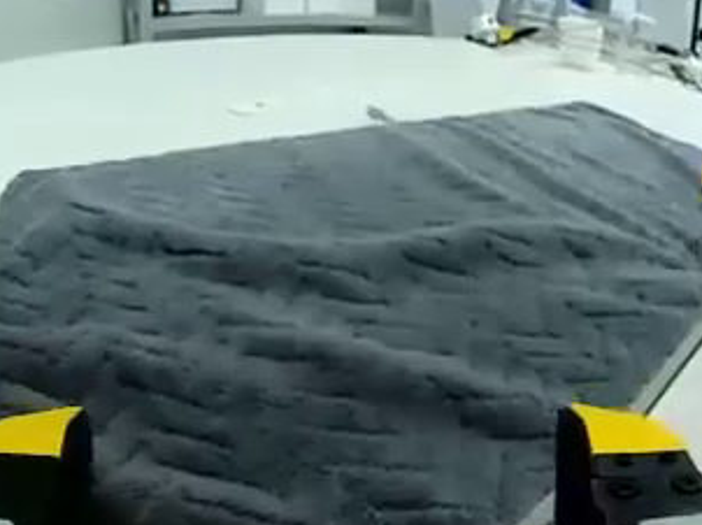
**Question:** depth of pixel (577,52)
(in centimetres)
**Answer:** Along the camera's viewing axis, pixel (577,52) is 108.0 centimetres out.

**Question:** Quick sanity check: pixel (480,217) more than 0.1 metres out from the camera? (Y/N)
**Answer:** Y

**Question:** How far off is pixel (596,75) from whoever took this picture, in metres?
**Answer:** The distance between the lens and pixel (596,75) is 1.028 metres.

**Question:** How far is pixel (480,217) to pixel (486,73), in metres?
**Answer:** Between pixel (480,217) and pixel (486,73), the distance is 0.629 metres.

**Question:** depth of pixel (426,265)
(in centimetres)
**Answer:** The z-distance from the camera to pixel (426,265) is 24.8 centimetres.

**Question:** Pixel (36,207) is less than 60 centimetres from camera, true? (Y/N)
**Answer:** Y

